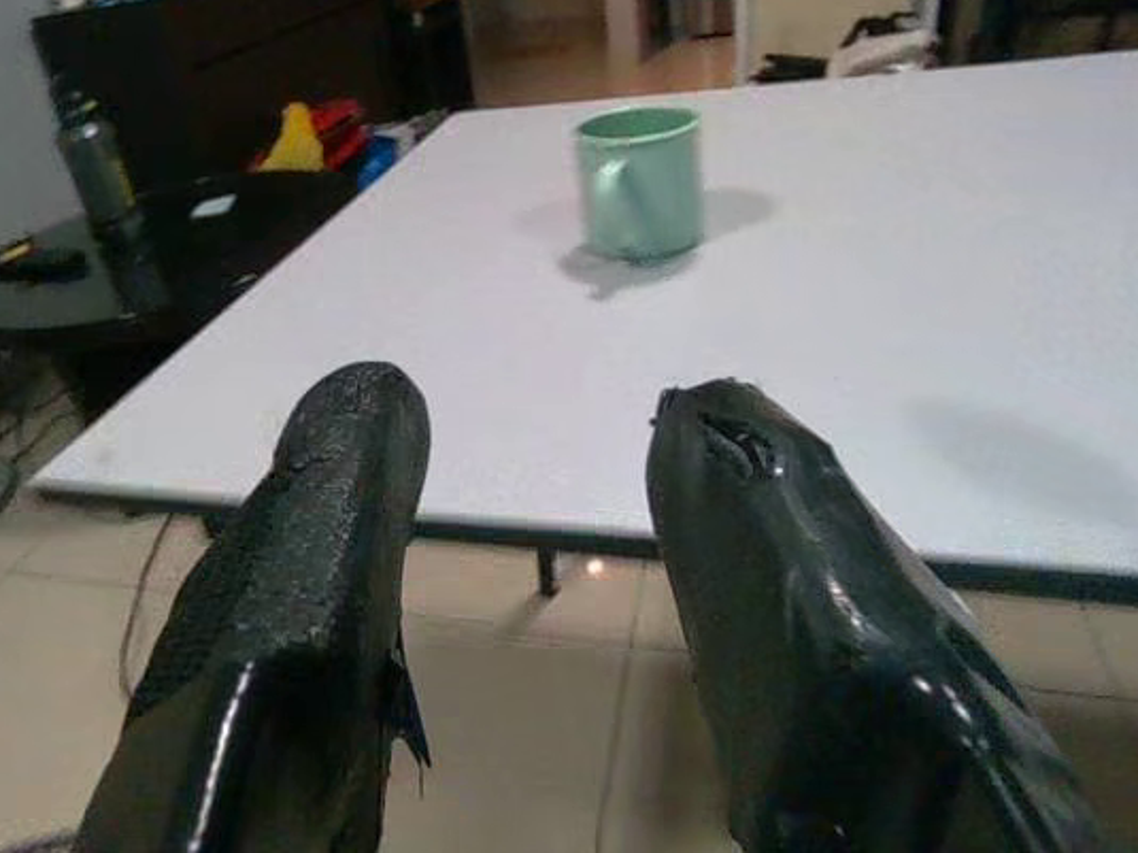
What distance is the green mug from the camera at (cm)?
around 50.5 centimetres
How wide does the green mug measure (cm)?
around 7.1 centimetres
